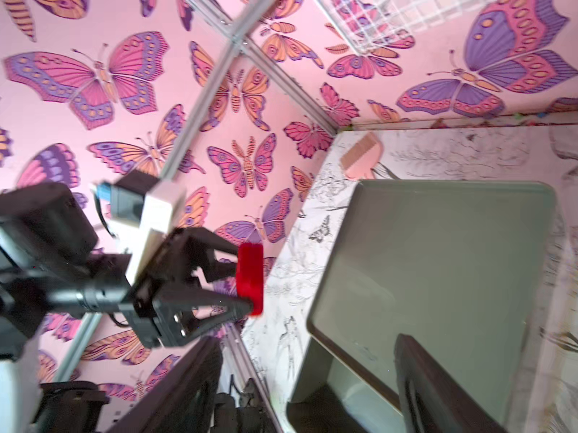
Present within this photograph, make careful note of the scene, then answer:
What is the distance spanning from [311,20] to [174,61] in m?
0.356

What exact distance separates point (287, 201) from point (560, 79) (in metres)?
0.685

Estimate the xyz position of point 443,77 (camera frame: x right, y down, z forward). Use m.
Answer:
(0.297, -0.248, 0.441)

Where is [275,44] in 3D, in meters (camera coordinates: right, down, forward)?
(-0.033, -0.419, 0.632)

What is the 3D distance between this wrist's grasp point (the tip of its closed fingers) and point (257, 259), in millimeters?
151

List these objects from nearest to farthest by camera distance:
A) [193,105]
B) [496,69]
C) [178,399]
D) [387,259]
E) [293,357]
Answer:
1. [178,399]
2. [387,259]
3. [496,69]
4. [293,357]
5. [193,105]

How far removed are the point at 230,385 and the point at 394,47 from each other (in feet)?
2.994

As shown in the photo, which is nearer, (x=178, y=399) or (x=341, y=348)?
(x=178, y=399)

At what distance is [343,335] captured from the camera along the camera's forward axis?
27.2cm

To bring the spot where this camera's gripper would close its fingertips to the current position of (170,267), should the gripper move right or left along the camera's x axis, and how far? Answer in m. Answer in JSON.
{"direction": "left", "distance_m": 0.114}

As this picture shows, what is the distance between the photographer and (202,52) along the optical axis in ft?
2.121

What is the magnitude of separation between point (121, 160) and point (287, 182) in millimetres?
459

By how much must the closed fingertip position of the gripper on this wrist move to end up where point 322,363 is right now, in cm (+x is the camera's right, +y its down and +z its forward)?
(3.8, 13.3, 23.0)

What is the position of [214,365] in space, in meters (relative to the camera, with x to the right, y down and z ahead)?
(-0.028, 0.053, 0.096)

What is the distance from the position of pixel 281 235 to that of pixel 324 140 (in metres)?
0.356

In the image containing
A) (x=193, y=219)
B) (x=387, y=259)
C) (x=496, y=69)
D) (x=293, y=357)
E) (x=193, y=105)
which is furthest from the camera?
(x=193, y=219)

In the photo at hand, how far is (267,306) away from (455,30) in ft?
2.433

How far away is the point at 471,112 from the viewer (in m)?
0.472

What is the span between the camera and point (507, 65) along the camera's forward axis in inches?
14.02

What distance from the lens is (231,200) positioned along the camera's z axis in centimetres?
77.1

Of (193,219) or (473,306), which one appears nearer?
(473,306)

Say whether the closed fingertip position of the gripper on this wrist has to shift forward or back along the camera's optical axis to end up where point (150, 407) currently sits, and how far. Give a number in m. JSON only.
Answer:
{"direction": "back", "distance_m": 0.030}

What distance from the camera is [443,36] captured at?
378 millimetres

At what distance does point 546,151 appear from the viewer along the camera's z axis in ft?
1.137

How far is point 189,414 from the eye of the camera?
0.084m

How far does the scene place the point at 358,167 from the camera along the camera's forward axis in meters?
0.661

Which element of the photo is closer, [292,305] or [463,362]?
[463,362]
